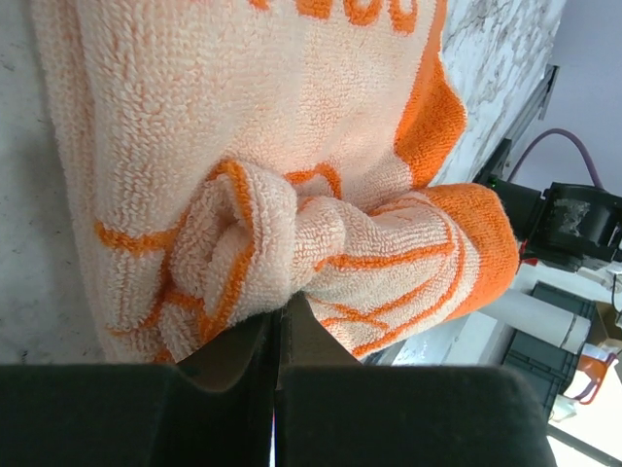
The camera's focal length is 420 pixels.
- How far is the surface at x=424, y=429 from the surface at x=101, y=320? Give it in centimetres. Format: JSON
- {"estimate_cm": 9.1}
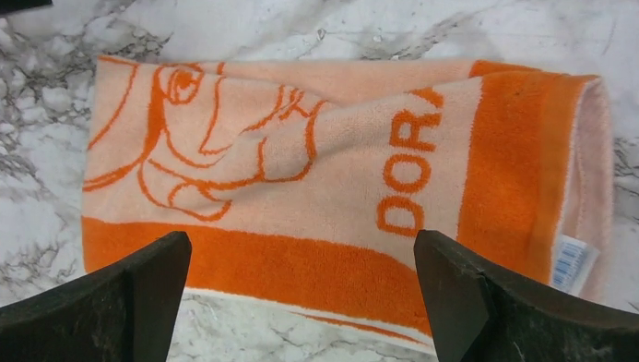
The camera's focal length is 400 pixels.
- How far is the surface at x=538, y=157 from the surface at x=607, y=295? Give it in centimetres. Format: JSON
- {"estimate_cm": 9.9}
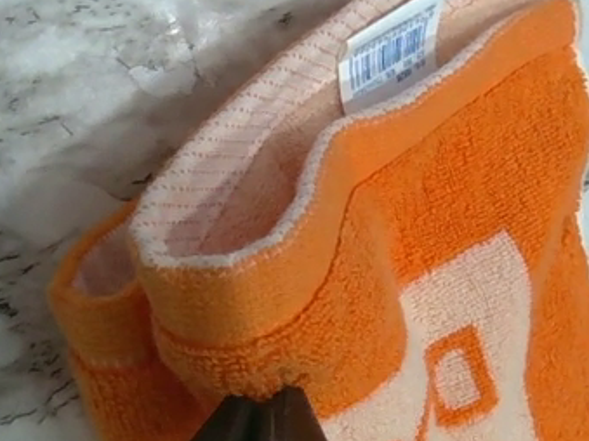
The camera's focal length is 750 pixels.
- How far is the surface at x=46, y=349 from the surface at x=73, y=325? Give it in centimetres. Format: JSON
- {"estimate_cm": 2.0}
